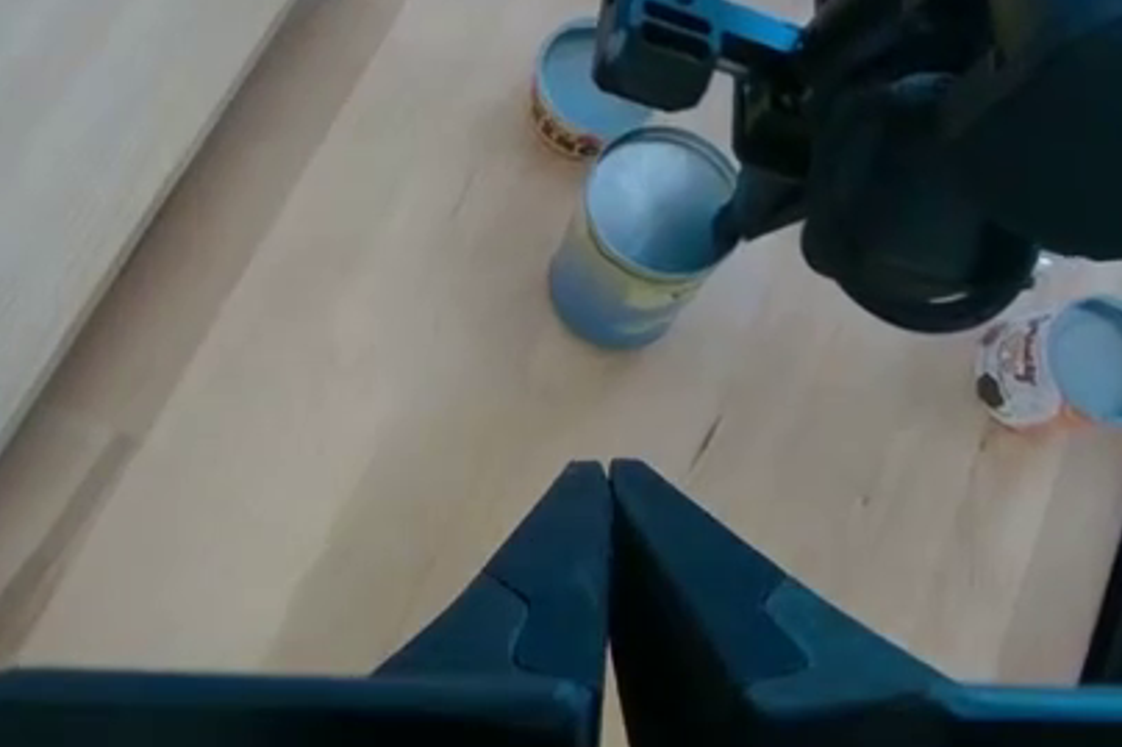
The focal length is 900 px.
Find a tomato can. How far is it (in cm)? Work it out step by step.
Position in the image: (1067, 359)
Edges: (1065, 308), (1072, 427)
Span in pixels = √((1072 − 1065)² + (427 − 308)²) = 119 px
Real span ≈ 5.8 cm
Distance from the camera = focal length × real span ÷ span in pixels = 900 × 5.8 ÷ 119 = 43.9 cm
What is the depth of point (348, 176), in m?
0.447
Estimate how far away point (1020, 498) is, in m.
0.475
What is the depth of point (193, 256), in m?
0.427
